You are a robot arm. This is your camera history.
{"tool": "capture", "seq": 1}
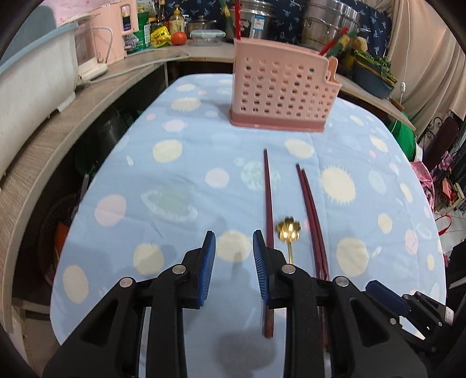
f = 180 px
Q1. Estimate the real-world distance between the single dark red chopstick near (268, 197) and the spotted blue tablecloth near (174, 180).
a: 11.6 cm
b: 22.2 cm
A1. a

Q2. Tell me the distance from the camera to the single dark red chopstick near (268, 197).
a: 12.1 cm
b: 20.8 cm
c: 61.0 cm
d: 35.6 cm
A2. b

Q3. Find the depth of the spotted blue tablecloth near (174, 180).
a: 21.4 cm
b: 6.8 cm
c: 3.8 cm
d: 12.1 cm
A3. a

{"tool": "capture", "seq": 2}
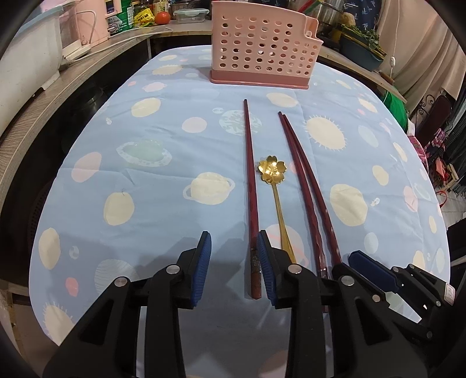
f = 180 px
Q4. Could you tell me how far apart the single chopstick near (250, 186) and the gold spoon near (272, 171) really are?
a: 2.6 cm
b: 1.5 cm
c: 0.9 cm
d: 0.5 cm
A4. a

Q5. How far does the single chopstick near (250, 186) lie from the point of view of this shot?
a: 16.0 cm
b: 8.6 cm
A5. a

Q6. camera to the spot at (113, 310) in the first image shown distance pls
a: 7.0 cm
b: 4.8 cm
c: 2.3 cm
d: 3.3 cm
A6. b

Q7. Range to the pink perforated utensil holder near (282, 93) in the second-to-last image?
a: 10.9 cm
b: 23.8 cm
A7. b

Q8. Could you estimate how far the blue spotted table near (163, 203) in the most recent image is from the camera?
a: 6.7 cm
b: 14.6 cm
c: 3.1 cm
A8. b

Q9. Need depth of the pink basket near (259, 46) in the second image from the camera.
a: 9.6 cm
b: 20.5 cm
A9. b

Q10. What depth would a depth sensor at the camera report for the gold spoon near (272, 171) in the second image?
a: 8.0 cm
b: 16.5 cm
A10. b

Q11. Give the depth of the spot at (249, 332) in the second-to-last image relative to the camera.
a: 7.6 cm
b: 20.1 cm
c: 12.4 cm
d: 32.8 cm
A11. c

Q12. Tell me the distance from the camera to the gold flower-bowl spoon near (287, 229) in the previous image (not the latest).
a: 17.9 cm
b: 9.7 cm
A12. a

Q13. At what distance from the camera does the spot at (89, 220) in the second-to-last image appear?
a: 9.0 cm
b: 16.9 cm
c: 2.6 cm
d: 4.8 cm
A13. b

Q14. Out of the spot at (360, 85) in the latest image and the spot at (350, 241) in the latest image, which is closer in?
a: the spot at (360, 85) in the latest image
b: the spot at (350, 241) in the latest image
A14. b

